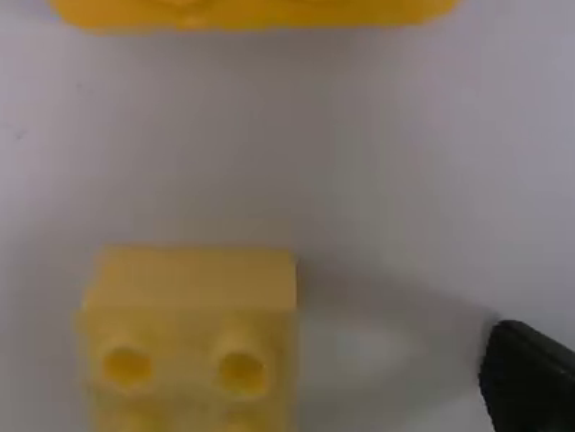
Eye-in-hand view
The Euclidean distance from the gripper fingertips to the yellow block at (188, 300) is 0.7in.
